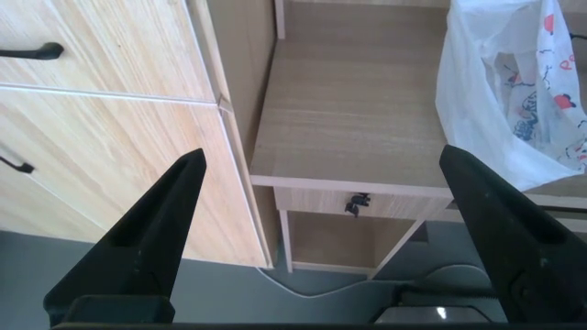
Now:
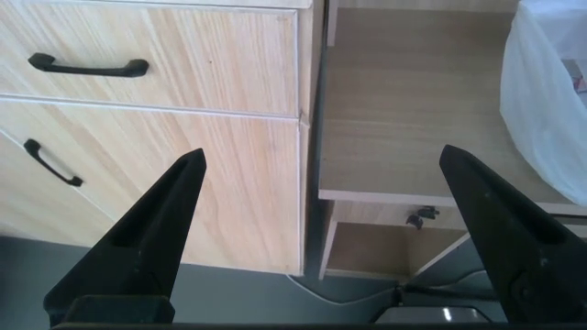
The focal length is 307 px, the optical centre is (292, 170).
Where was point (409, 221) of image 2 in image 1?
[347, 209]
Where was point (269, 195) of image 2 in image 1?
[213, 183]
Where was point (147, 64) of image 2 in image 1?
[61, 47]
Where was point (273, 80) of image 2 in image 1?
[182, 64]
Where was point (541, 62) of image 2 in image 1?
[464, 53]
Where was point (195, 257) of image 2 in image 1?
hidden
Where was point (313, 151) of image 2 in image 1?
[252, 139]
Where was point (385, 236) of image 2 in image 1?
[353, 230]
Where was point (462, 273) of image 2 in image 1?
[431, 268]
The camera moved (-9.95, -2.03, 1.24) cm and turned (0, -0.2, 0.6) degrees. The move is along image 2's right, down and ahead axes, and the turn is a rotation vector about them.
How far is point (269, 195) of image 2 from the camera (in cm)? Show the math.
Match in image 1: (213, 183)
Lens distortion: small
Without the rotation = (213, 183) rotated by (0, 0.2, -0.6) degrees = (214, 184)
Parallax in x = 214 - 269 = -55 px
Pixels from centre = 214 - 292 = -78 px
Depth = (focal length * move right - pixels from centre * move ahead) / parallax = (307 * (-9.95) - (-78) * 1.24) / (-55) = (-3054.65 - (-96.72)) / (-55) = -2957.93 / (-55) = 53.8 cm
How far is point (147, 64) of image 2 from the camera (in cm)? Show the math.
Match in image 1: (61, 47)
Lens distortion: small
Without the rotation = (61, 47) rotated by (0, 0.2, -0.6) degrees = (61, 50)
Parallax in x = 61 - 147 = -86 px
Pixels from centre = 61 - 292 = -231 px
Depth = (focal length * move right - pixels from centre * move ahead) / parallax = (307 * (-9.95) - (-231) * 1.24) / (-86) = (-3054.65 - (-286.44)) / (-86) = -2768.21 / (-86) = 32.2 cm
